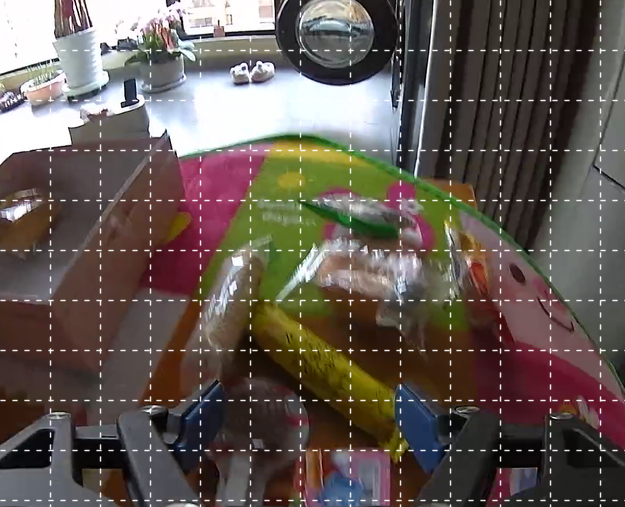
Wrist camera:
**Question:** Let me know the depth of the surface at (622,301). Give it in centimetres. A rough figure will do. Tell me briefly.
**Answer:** Close to 66 centimetres.

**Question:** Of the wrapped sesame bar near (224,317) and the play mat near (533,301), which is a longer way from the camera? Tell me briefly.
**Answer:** The play mat is further away.

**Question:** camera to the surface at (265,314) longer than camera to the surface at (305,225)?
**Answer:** no

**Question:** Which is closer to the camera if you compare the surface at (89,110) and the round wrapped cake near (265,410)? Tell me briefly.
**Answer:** The round wrapped cake near (265,410), it seems.

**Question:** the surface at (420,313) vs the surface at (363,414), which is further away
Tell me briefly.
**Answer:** The surface at (420,313) is more distant.

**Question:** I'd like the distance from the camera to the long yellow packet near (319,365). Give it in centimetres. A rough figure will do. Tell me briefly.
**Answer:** Its depth is about 23 centimetres.

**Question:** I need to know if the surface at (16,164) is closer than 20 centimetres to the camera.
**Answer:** no

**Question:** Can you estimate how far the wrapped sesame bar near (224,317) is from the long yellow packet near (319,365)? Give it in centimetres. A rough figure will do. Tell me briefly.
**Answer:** The distance is about 6 centimetres.

